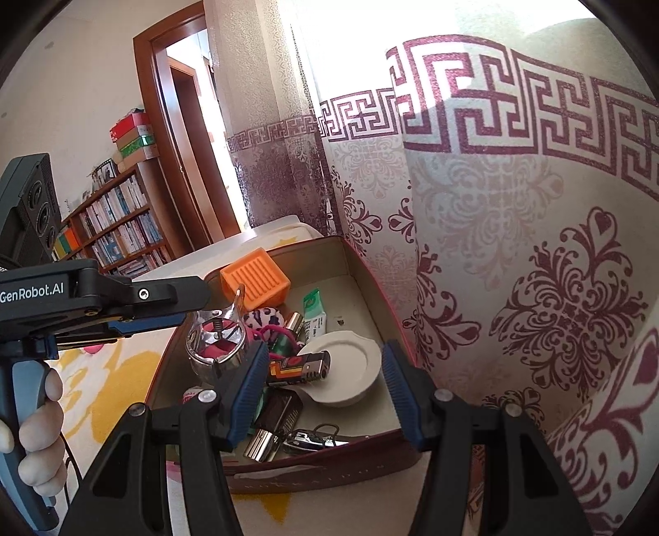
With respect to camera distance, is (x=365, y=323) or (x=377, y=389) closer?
(x=377, y=389)

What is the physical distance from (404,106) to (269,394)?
0.19m

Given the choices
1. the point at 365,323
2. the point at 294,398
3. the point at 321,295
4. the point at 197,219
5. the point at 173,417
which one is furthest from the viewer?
the point at 197,219

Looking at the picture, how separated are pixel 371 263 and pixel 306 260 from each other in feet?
0.26

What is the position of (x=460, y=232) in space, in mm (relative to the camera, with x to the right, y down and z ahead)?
(58, -21, 95)

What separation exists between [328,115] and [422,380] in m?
0.26

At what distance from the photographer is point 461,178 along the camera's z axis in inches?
3.22

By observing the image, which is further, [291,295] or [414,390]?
[291,295]

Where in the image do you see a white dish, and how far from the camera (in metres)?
(350, 367), 0.170 metres

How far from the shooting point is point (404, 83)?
7.5 centimetres

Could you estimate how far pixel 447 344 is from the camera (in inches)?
5.31

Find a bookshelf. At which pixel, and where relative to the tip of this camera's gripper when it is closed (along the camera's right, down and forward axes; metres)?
(120,235), offset (-1.382, -0.346, 1.148)

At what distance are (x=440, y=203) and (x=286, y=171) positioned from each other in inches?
22.65

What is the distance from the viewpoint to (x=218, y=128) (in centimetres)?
237.2

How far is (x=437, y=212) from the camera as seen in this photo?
10.0 cm

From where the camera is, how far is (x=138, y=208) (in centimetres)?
121.4

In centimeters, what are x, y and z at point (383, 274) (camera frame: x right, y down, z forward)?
(7.4, -0.9, 31.1)

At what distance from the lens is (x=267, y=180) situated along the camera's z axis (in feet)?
1.95

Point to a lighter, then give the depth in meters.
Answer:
[297,367], 0.161 meters

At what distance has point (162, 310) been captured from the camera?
0.351ft
